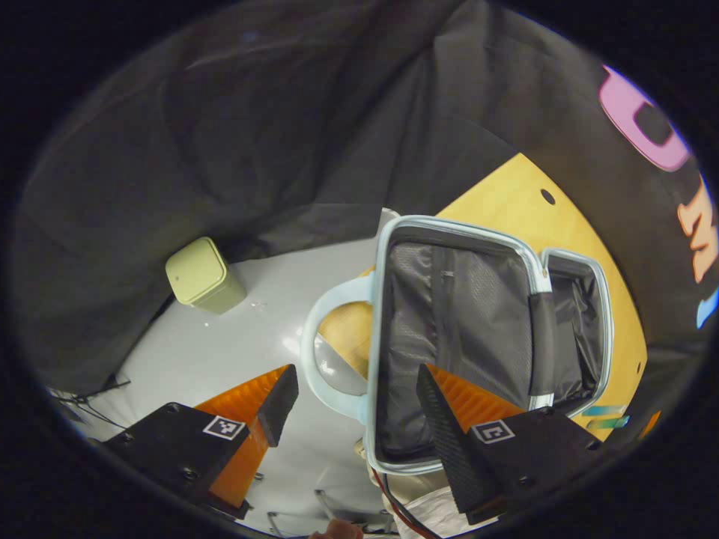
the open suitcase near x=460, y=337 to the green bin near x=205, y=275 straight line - 26.0 inches
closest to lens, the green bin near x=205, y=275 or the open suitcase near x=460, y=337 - the open suitcase
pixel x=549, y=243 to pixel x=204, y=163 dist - 28.0 inches
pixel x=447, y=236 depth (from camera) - 9.2 inches
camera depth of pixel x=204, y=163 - 14.7 inches
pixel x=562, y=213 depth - 16.0 inches
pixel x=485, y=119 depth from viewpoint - 19.5 inches
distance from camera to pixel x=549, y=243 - 13.9 inches
